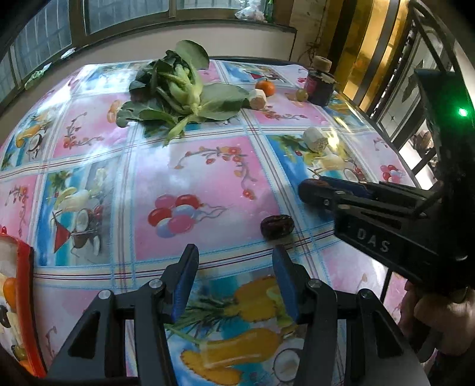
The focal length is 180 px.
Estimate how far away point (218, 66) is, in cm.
30.0
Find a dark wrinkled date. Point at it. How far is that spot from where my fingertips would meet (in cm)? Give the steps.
Where the fingertips would meet: pixel (235, 248), depth ≈ 13.1 cm
Dark wrinkled date: pixel (279, 225), depth ≈ 12.4 cm
Ahead = object depth - fingertip depth = 12.4 - 13.1 = -0.7 cm
Right of the fingertips ≈ 3.1 cm
Down from the fingertips ≈ -1.7 cm
Straight-line distance = √(ahead² + right² + down²) = √((-0.7)² + 3.1² + (-1.7)²) = 3.6 cm
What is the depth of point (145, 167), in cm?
15.7
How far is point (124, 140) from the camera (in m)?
0.175
